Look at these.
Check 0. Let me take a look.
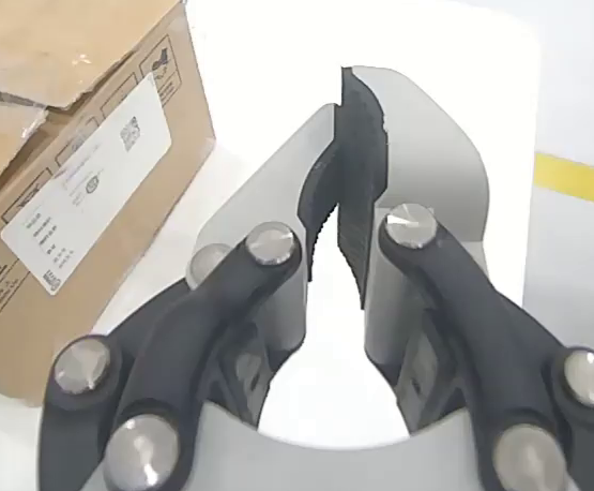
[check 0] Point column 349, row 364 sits 39 cm from the camera.
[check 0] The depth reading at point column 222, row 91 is 51 cm.
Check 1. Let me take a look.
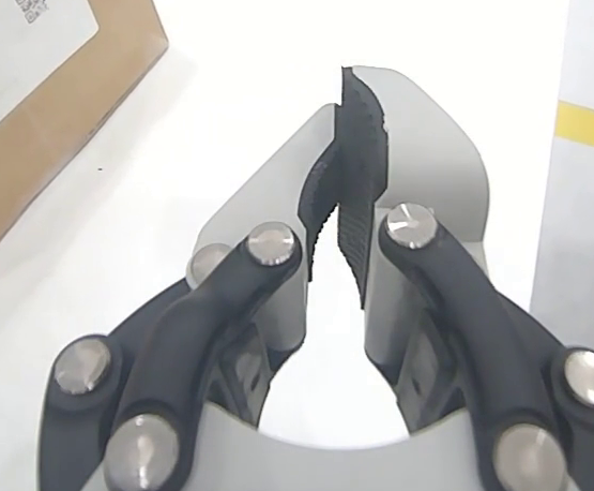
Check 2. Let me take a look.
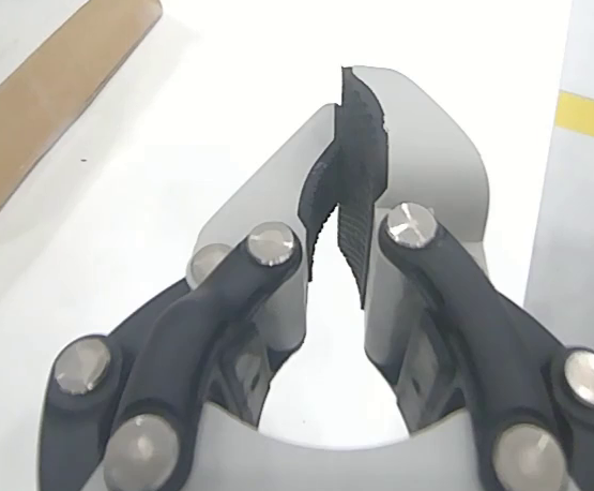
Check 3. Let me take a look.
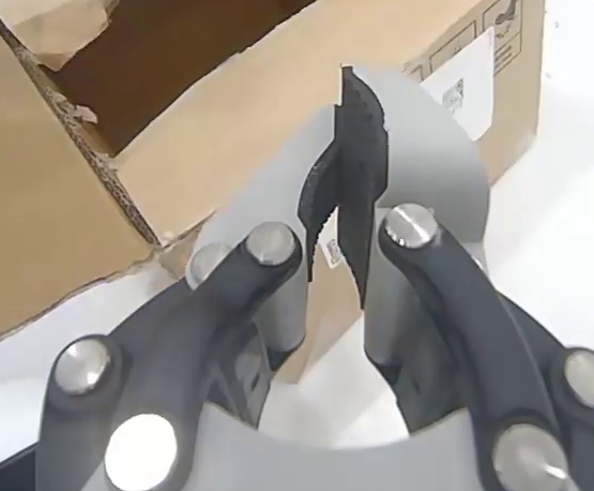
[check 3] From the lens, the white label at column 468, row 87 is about 25 cm away.
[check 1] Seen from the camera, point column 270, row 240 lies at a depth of 9 cm.
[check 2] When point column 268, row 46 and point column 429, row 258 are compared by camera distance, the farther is point column 268, row 46.
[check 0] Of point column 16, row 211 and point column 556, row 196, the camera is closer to point column 16, row 211.
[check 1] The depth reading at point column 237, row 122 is 38 cm.
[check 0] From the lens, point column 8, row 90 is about 29 cm away.
